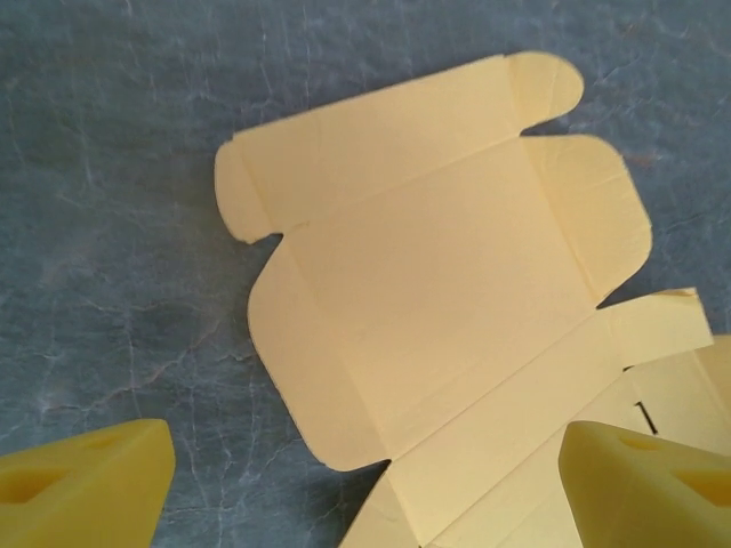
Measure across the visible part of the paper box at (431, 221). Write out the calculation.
Real size ≈ 18.4 cm
Endpoints: (374, 93), (535, 454)
Apparent size = √((535 − 374)² + (454 − 93)²) = 395 px
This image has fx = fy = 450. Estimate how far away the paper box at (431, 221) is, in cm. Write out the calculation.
Distance from the camera = focal length × real size / apparent size = 450 × 18.4 / 395 = 21.0 cm
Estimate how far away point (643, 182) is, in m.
0.273
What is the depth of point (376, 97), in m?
0.201
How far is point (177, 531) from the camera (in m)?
0.151
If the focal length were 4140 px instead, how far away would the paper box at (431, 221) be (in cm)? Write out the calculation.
Distance from the camera = focal length × real size / apparent size = 4140 × 18.4 / 395 = 192.9 cm
